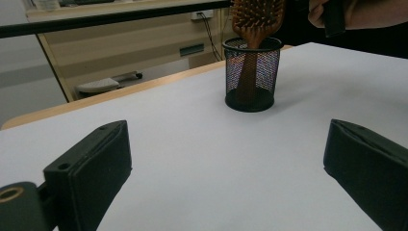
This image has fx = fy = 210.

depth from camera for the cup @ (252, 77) 0.302 metres
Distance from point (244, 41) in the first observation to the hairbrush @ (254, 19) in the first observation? 0.041 metres
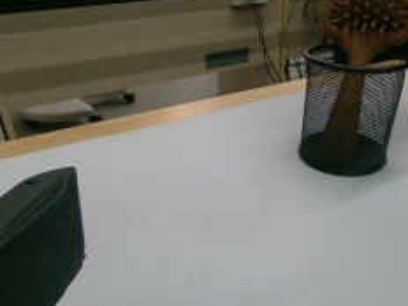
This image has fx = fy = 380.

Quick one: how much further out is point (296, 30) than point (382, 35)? 1.364 metres
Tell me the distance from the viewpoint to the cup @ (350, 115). 0.312 metres
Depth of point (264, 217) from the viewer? 0.289 metres
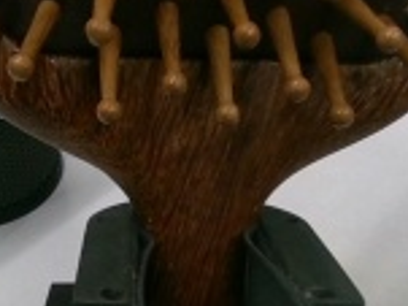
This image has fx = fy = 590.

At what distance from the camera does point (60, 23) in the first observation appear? 0.871 metres
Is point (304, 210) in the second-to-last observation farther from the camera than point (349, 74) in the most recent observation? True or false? True
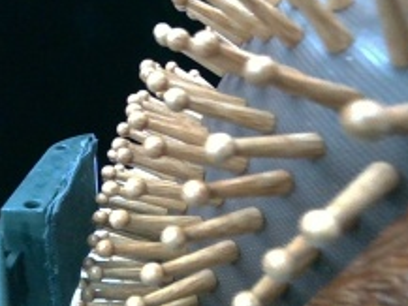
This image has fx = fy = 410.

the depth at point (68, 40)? 1.228 metres
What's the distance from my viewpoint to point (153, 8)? 1.397 metres
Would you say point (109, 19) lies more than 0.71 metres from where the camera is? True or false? True
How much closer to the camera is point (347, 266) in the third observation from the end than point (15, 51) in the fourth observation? 0.887 metres
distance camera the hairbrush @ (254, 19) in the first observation 0.299 metres
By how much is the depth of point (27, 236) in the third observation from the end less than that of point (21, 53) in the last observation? 1.069 metres
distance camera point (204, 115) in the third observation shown 0.083 metres
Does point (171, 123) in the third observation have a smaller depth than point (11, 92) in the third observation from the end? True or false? True
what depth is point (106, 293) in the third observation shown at 0.074 metres
